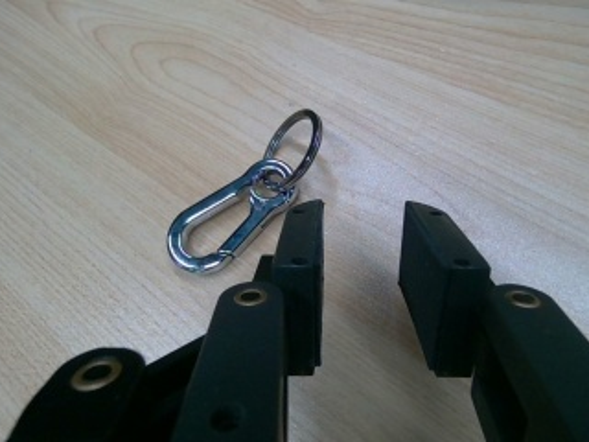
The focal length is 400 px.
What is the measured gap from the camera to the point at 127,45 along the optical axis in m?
0.196

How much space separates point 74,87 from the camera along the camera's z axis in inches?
7.51

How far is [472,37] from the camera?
0.492 feet

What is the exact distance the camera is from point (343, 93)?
0.153 metres

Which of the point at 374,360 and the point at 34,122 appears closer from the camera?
the point at 374,360

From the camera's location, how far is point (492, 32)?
0.149 metres

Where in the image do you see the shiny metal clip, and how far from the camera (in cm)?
(221, 227), 13.9 cm

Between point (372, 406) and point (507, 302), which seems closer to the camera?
point (507, 302)

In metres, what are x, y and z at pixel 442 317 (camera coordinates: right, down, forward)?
(0.028, 0.018, 0.072)

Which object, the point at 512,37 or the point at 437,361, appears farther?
the point at 512,37

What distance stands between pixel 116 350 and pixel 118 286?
0.080 meters

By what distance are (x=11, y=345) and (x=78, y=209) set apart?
5.0 centimetres

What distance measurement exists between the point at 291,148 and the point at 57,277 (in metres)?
0.093

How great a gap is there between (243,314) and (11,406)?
10.6 centimetres

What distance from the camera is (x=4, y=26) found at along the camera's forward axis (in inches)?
8.97

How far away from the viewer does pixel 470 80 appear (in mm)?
141

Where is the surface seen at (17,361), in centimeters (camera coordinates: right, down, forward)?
(-8.7, 4.5, 13.4)

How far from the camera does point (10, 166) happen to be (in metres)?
0.176
